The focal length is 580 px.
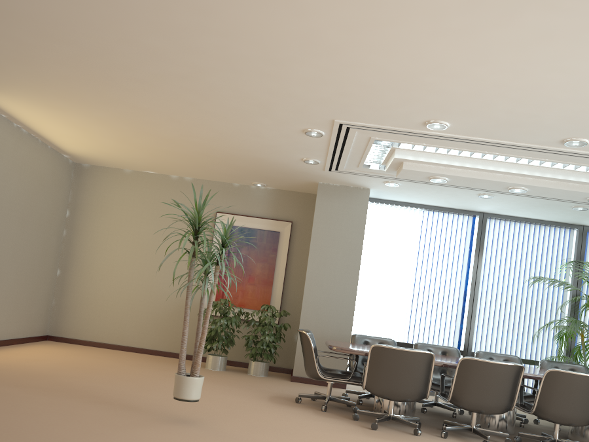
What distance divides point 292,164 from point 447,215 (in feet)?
10.0

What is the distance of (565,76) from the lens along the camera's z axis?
14.3ft

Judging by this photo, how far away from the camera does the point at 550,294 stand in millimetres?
9371

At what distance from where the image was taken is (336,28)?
412 centimetres

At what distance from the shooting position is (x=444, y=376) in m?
6.13

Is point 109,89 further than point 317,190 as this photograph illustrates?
No

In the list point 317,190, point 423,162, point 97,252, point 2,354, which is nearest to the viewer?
point 423,162

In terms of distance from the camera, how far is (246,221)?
9.72 metres

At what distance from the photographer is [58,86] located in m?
6.11

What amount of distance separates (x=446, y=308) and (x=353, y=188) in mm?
2541

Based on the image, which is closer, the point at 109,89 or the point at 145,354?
the point at 109,89

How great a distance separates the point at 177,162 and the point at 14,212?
7.90ft

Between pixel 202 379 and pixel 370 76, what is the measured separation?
9.45ft

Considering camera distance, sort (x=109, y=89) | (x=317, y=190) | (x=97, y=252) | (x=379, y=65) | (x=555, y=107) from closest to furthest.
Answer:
(x=379, y=65) < (x=555, y=107) < (x=109, y=89) < (x=317, y=190) < (x=97, y=252)

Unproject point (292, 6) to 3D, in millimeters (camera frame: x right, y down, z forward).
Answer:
(-12, -1390, 3905)

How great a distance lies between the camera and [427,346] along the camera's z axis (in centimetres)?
782

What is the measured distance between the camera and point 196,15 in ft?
13.8

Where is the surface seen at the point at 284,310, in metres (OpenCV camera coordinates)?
(-0.16, 1.40, 8.98)

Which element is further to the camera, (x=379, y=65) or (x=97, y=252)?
(x=97, y=252)

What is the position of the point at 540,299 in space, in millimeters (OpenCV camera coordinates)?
(3995, 1280, 9370)

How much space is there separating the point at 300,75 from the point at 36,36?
2.21 meters

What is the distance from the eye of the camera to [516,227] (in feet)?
31.3

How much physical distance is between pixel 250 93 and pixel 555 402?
4203 mm
